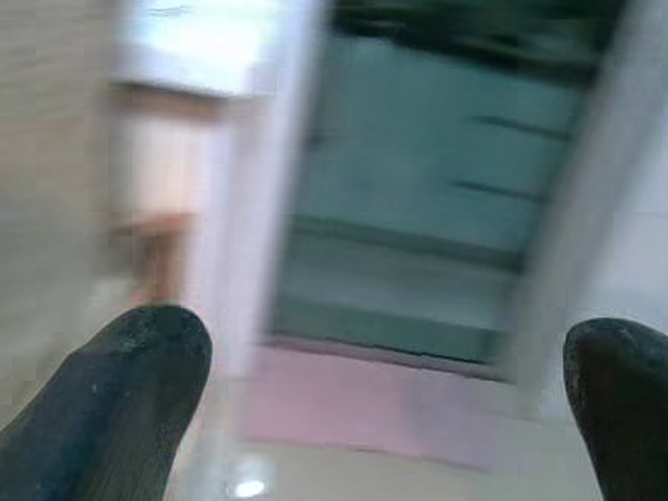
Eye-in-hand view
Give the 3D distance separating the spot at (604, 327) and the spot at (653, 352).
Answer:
Best guess: 0.012 m.
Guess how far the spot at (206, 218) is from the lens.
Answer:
Estimated at 0.609 m.
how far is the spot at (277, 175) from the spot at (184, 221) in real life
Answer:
~0.475 m
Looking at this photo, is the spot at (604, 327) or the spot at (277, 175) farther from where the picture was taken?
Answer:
The spot at (277, 175) is further away.
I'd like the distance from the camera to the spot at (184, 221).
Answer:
Approximately 0.606 m.
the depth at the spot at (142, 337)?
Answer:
It's roughly 0.080 m from the lens.
